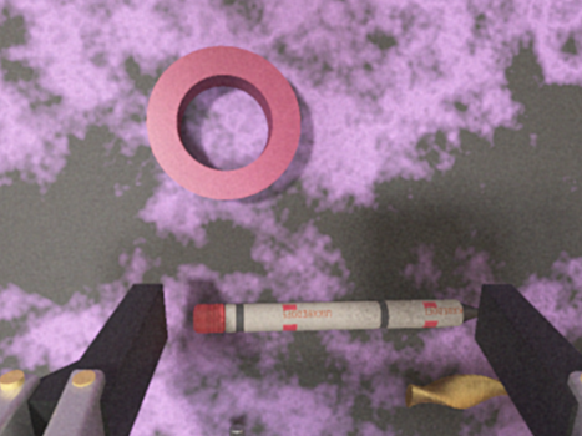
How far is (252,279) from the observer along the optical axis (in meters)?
0.19

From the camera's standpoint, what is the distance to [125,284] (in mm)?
181

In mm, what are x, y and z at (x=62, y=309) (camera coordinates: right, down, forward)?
(-82, 33, 179)

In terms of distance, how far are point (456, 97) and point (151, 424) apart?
0.17m

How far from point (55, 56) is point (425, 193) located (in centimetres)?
14.5

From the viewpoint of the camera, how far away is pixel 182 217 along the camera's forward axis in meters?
0.18

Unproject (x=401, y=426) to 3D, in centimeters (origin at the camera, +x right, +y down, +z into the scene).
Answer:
(4.4, 8.2, 19.9)

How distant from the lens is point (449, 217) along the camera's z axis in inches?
7.77

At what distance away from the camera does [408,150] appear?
0.636ft

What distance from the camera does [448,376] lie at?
0.20m

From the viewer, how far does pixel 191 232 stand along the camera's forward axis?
0.603 feet

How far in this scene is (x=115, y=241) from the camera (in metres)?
0.18

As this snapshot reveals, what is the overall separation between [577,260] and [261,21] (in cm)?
15.8
